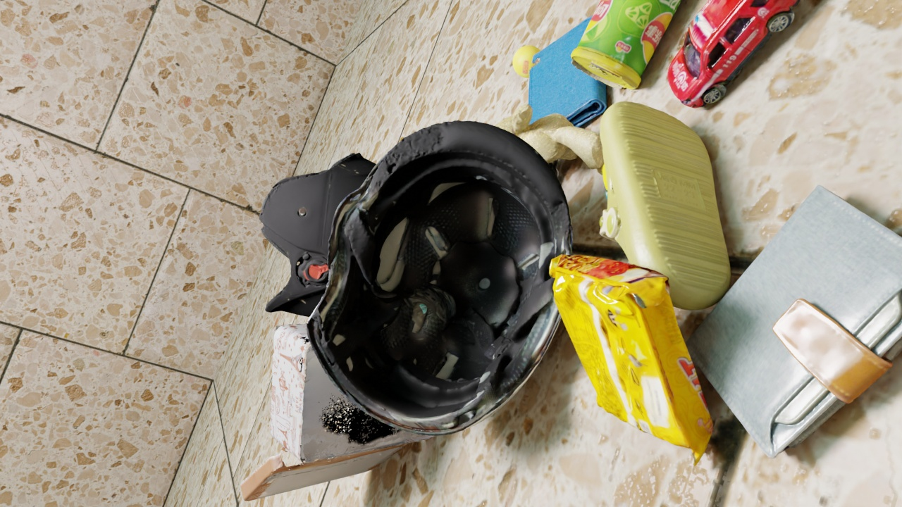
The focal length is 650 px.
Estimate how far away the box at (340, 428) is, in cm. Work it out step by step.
Edge pixels: (241, 493), (426, 436)
True span ≈ 21.9 cm
Apparent span = √((426 − 241)² + (493 − 436)²) = 194 px
Depth = focal length × true span ÷ apparent span = 650 × 21.9 ÷ 194 = 73.4 cm
